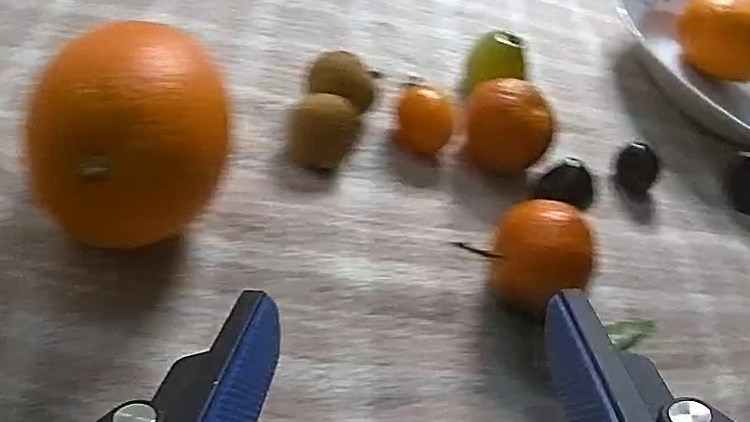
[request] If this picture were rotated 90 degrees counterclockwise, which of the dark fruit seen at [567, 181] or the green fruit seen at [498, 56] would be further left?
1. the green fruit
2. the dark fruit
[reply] 1. the green fruit
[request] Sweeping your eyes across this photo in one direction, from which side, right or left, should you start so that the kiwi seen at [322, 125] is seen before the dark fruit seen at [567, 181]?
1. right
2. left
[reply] 2. left
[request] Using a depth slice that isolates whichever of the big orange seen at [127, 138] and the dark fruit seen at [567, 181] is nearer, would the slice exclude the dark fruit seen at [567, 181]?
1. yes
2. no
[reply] 1. yes
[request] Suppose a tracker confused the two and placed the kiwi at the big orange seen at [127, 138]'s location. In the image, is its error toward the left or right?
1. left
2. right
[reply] 1. left
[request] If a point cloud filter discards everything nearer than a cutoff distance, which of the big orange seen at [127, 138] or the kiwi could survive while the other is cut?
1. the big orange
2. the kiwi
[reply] 2. the kiwi
